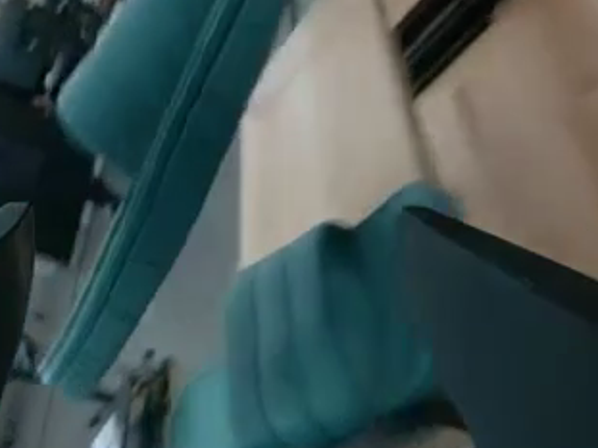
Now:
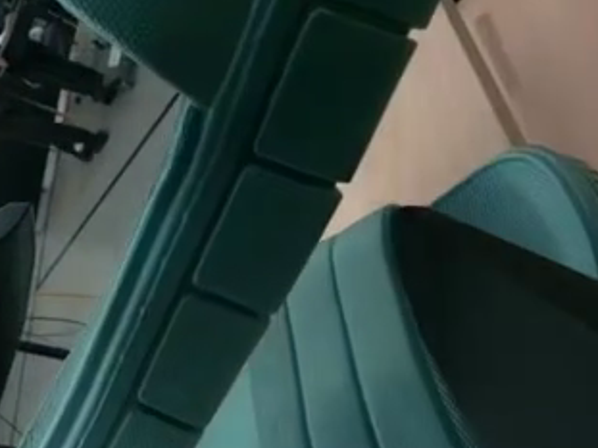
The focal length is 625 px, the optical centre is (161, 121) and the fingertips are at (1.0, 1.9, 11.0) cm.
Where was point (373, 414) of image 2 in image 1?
[301, 353]
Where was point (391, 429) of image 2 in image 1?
[311, 366]
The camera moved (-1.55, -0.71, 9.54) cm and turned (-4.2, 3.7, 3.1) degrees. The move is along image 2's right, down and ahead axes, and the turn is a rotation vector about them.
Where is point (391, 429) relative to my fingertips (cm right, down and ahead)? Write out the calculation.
Same point in image 1: (311, 366)
Lens distortion: small
Without the rotation = (311, 366) rotated by (4.2, -3.7, -3.1) degrees = (277, 305)
Shift in y = 305 − 429 = -124 px
Pixels from centre = 305 − 121 = 184 px
Depth = (focal length × move down − pixels from centre × move ahead) ÷ shift = (625 × (-0.71) − 184 × 9.54) ÷ (-124) = (-443.75 − 1755.36) ÷ (-124) = -2199.11 ÷ (-124) = 17.7 cm
Right of the camera = (x − centre x) × depth ÷ focal length = (391 − 161) × 17.7 ÷ 625 = 6.5 cm
Down from the camera = (y − centre y) × depth ÷ focal length = (429 − 121) × 17.7 ÷ 625 = 8.7 cm
Offset = (right, down, depth) − fingertips = (6.5, 8.7, 17.7) − (1.0, 1.9, 11.0) = (5.5, 6.8, 6.7) cm
Between the fingers? no
